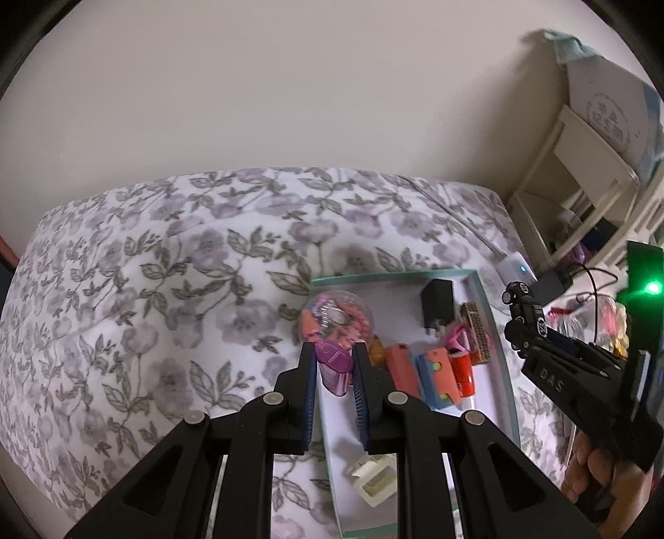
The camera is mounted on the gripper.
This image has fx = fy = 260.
Depth of the spot at (x=443, y=160) from the viewer? Answer in cm. Digits only.
Answer: 44
Between the spot at (x=190, y=420) and the spot at (x=268, y=287), how far is it? Answer in cm. Digits only.
Answer: 26
From this vantage point, how far off is the spot at (x=508, y=198)? Answer in cm. Digits only.
Answer: 51
How far is the spot at (x=189, y=370) from me, looking through this camera? Answer in cm. Digits only.
Answer: 26
Is the spot at (x=171, y=137) nearer the camera than the spot at (x=190, y=420), or is it the reverse?
Answer: spot at (x=190, y=420)
What margin of depth does the spot at (x=268, y=287) have over the spot at (x=479, y=469)? Answer in cm. Digits only.
Answer: 27
